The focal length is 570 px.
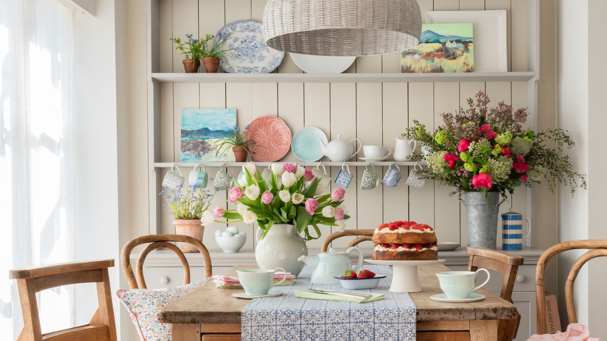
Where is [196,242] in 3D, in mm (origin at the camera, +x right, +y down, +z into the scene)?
(-456, 308, 2432)

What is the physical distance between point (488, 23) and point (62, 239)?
8.48 feet

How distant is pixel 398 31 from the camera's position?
1.66 metres

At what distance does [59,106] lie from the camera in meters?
2.76

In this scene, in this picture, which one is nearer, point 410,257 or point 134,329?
point 410,257

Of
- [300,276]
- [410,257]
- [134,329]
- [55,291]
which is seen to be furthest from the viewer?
[134,329]

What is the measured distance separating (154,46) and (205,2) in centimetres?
41

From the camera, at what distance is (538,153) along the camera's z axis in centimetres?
302

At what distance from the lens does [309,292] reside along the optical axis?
5.28 ft

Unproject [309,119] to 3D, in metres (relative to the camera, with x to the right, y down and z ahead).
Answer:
(0.04, -0.30, 3.32)

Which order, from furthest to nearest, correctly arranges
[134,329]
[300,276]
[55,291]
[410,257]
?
[134,329] → [55,291] → [300,276] → [410,257]

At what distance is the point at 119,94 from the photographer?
3156 mm

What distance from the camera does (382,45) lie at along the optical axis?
201cm

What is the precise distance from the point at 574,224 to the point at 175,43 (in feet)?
7.96

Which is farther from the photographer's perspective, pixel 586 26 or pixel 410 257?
pixel 586 26

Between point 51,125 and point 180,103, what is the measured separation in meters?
0.82

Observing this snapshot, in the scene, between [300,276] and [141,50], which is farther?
[141,50]

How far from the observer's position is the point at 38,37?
2537mm

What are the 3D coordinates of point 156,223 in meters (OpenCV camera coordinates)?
(-0.84, 0.30, 3.26)

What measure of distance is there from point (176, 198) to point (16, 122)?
3.62 feet

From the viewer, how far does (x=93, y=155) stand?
10.1 ft

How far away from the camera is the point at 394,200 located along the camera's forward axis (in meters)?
3.31

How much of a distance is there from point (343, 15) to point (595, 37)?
1810 mm
